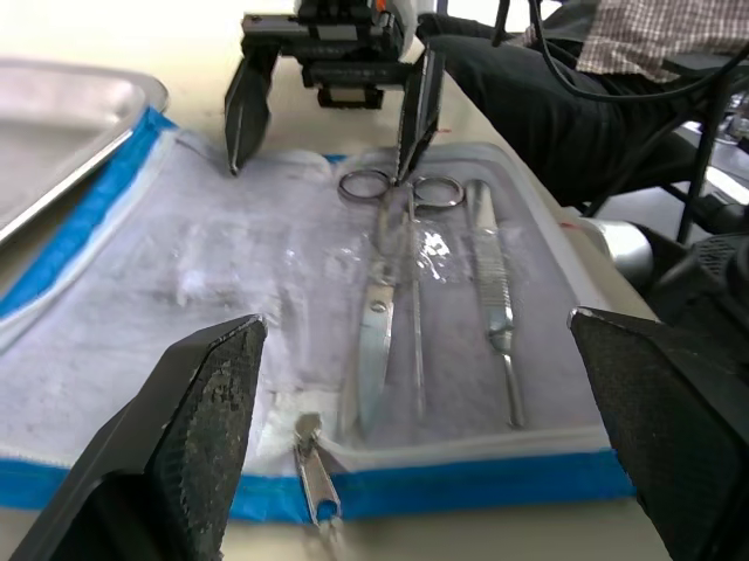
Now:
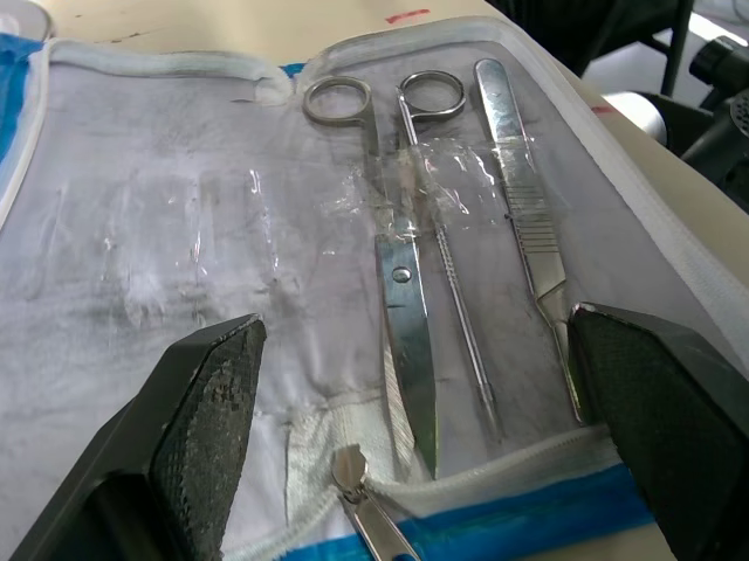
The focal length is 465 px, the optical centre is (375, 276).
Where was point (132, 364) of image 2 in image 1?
[171, 333]
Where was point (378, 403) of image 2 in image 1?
[339, 393]
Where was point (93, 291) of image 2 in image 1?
[157, 280]
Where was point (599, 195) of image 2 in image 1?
[543, 274]
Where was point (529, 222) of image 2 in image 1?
[488, 284]
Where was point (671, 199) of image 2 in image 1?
[603, 288]
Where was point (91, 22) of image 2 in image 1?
[198, 112]
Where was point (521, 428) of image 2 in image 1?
[442, 421]
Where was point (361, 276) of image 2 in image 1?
[349, 303]
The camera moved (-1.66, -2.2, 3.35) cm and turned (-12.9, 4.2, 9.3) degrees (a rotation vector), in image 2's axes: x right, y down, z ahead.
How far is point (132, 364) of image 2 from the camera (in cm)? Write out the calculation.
In image 1: (171, 333)
Lens distortion: small
With the camera's turn undone = (171, 333) rotated by (12.9, -4.2, -9.3) degrees = (135, 264)
Shift in y = 264 - 364 = -100 px
Pixels from centre = 264 - 276 = -12 px
Depth = (focal length * move down - pixels from centre * move ahead) / shift = (465 * (-2.2) - (-12) * 3.35) / (-100) = (-1023 - (-40.2)) / (-100) = -982.8 / (-100) = 9.8 cm
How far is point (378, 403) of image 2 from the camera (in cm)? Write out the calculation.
In image 1: (339, 393)
Lens distortion: small
With the camera's turn undone = (339, 393) rotated by (12.9, -4.2, -9.3) degrees = (317, 294)
Shift in y = 294 - 403 = -109 px
Pixels from centre = 294 - 276 = 18 px
Depth = (focal length * move down - pixels from centre * move ahead) / shift = (465 * (-2.2) - 18 * 3.35) / (-109) = (-1023 - 60.3) / (-109) = -1083.3 / (-109) = 9.9 cm
